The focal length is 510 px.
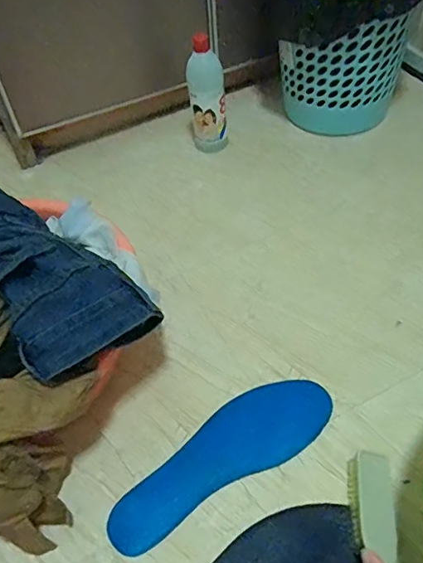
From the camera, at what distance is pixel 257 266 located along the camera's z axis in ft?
2.431

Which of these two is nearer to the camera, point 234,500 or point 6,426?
point 6,426

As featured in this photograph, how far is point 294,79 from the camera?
0.871 metres

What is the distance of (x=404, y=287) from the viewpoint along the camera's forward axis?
2.272 ft

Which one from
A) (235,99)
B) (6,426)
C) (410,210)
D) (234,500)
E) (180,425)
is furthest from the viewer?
(235,99)

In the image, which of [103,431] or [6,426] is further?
[103,431]

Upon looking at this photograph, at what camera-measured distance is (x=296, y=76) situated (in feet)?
2.826

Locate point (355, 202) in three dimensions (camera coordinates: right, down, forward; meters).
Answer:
(0.228, -0.125, 0.808)

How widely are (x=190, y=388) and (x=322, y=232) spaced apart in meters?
0.314

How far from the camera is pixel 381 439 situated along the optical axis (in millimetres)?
566

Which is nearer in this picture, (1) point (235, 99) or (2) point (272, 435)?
(2) point (272, 435)

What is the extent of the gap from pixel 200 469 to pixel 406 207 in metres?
0.510

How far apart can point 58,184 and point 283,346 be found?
0.503 meters

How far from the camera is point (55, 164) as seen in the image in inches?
36.95

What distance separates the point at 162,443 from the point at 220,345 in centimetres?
14.6

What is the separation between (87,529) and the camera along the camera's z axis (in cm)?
53.5

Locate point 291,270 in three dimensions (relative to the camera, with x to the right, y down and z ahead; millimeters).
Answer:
(115, -15, 731)

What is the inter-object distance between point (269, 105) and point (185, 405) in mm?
655

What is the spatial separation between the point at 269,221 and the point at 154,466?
1.318 feet

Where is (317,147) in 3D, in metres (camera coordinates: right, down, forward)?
(0.188, -0.239, 0.907)

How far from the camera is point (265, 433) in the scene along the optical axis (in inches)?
23.07

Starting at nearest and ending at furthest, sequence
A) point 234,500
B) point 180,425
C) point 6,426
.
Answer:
1. point 6,426
2. point 234,500
3. point 180,425

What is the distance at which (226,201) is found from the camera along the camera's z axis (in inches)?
32.90
